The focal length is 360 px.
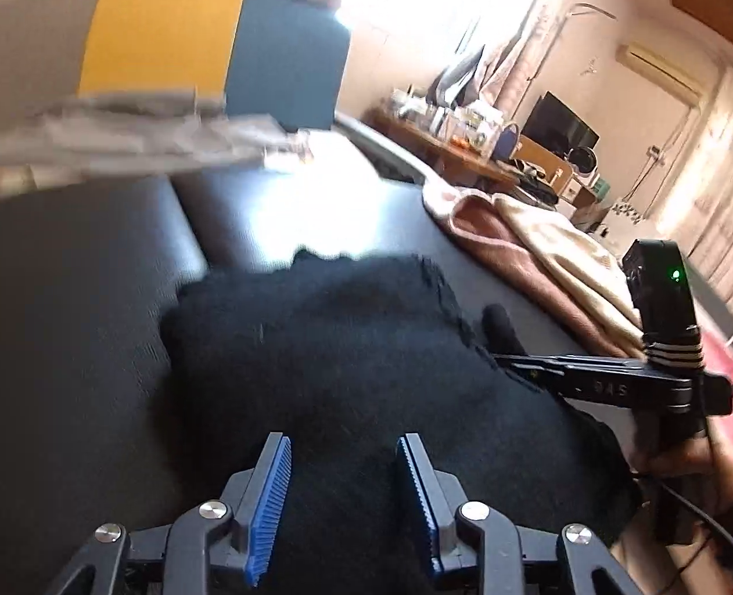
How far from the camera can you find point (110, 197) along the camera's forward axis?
286mm

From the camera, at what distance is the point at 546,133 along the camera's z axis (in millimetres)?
2186

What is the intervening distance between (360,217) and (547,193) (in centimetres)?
180.6

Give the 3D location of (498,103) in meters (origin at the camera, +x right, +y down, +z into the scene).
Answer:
(0.690, -1.029, 1.572)

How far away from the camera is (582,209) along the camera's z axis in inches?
95.30

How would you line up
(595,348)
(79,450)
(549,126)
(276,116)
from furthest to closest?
(549,126)
(276,116)
(595,348)
(79,450)

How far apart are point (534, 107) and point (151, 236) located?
8.369 ft

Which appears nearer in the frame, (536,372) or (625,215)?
(536,372)

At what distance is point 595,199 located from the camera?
7.821 feet

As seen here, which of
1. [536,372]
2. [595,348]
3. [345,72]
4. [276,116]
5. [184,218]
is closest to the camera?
[536,372]

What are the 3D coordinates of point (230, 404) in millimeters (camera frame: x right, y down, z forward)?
(-61, 48, 147)

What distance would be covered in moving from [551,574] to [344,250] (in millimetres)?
323

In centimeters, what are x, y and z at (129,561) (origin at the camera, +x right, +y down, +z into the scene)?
(-5.8, 6.3, 5.4)

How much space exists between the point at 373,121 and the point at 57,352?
154.0cm

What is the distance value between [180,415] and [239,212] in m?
0.243

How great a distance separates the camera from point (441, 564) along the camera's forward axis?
64mm

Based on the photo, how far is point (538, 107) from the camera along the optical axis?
2042 mm

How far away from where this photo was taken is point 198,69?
0.687 meters

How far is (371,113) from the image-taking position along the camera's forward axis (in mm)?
1429

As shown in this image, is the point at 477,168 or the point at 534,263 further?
the point at 477,168

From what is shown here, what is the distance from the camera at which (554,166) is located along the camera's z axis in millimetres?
1969

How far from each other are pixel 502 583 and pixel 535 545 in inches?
0.85

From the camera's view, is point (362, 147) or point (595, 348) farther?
point (362, 147)
